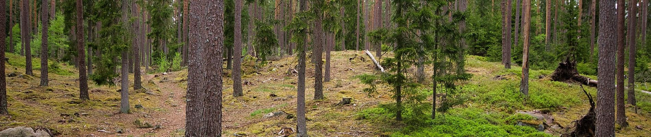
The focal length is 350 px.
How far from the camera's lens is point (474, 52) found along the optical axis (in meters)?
30.9

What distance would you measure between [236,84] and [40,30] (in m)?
24.8

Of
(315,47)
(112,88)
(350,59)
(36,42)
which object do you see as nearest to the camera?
(315,47)

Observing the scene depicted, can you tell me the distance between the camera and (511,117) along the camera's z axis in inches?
424

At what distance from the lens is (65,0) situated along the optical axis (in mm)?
17406

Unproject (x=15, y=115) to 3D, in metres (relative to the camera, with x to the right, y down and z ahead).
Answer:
(-8.81, 1.34, 9.93)

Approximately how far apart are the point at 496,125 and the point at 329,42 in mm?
8470

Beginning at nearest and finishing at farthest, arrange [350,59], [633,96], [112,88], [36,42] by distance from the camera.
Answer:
1. [633,96]
2. [112,88]
3. [350,59]
4. [36,42]

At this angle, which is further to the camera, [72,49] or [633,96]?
[72,49]

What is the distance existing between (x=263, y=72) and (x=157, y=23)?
8.00m

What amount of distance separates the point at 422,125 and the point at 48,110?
11.8 metres

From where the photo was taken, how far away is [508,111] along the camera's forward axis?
1173 cm

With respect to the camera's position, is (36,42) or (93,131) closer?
(93,131)

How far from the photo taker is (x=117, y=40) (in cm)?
1183

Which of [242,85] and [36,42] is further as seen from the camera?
[36,42]

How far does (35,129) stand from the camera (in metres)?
7.50

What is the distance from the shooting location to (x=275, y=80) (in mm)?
21078

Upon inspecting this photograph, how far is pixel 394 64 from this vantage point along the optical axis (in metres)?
9.42

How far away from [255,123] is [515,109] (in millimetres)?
8834

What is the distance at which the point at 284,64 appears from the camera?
25578 millimetres

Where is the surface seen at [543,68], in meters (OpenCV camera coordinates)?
(13.92, -0.01, 22.33)

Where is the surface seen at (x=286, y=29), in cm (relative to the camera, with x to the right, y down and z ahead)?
(-94, -95, 845)

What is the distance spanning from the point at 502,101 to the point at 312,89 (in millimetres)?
8418
